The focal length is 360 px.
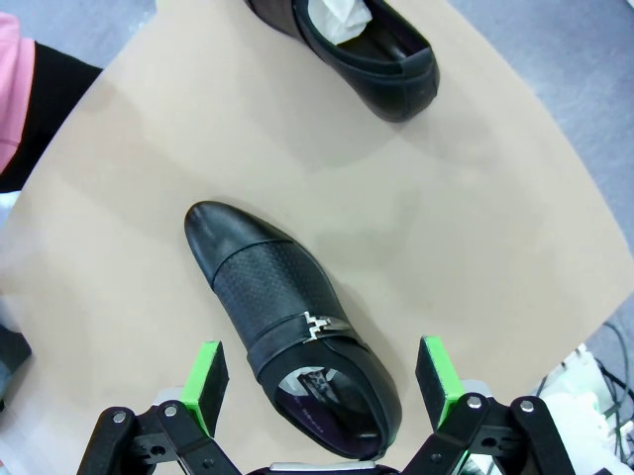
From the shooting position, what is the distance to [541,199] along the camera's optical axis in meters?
0.293

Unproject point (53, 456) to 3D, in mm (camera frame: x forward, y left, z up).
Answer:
(441, 480, -387)

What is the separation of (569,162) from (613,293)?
149 millimetres

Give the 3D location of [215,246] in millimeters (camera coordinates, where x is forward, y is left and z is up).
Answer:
(305, 89, -2)

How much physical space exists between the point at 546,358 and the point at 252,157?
0.362m

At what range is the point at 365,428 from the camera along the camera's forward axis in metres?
0.287

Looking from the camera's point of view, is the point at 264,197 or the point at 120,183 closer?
the point at 264,197

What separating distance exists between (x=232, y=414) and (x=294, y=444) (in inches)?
3.06

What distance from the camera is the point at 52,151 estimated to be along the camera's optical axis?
1.228ft

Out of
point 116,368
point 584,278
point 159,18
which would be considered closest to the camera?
point 584,278

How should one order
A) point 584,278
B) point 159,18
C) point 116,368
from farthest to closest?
point 116,368 → point 159,18 → point 584,278

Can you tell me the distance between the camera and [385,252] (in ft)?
1.056

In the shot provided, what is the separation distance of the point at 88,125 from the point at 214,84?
0.587ft

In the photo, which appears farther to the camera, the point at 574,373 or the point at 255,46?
the point at 574,373

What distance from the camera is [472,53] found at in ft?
0.951

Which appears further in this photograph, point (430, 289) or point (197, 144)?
point (197, 144)

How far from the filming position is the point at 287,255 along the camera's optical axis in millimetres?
303

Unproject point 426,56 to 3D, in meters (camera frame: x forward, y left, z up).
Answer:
(0.210, -0.074, 0.127)

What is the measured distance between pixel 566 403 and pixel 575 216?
11.70 inches

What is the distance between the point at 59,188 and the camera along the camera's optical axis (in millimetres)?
376

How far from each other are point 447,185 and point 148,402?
0.419 metres

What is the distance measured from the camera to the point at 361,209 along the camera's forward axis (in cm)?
32.2

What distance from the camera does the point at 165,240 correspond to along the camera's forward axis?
356mm
